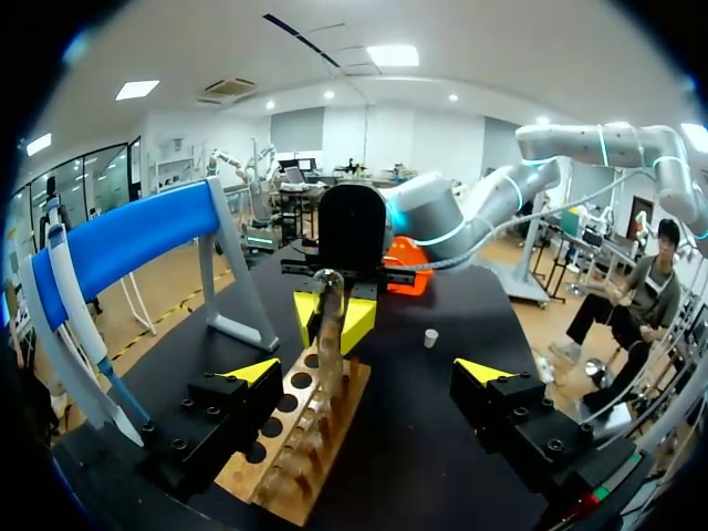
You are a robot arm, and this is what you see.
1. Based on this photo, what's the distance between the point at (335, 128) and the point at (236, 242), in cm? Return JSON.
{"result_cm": 563}
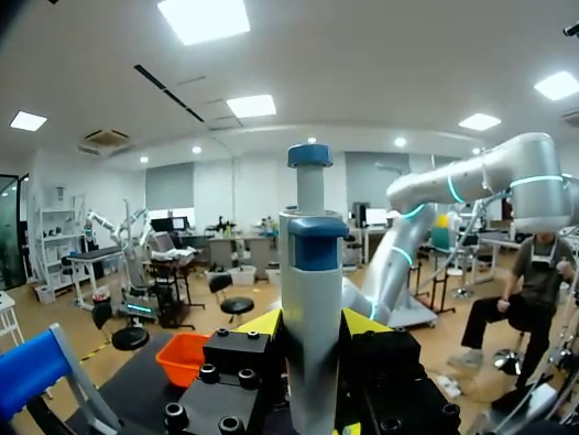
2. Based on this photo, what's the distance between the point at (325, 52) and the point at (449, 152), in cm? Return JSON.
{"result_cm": 474}
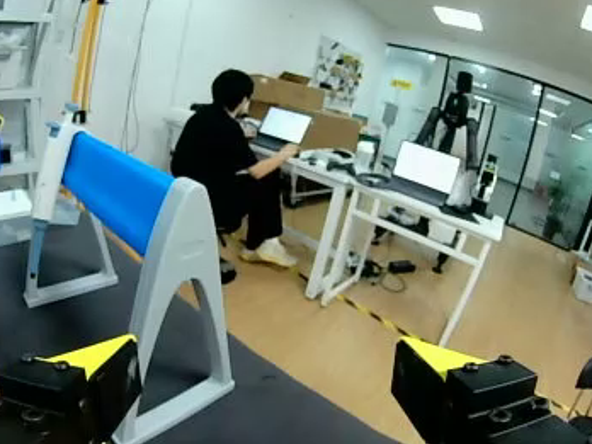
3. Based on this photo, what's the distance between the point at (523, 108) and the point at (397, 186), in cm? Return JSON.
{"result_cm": 429}
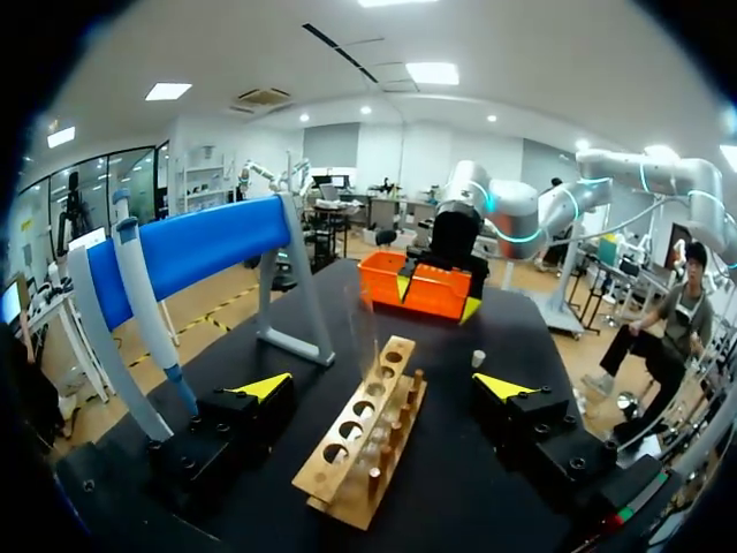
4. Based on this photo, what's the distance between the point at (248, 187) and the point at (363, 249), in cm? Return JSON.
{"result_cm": 193}
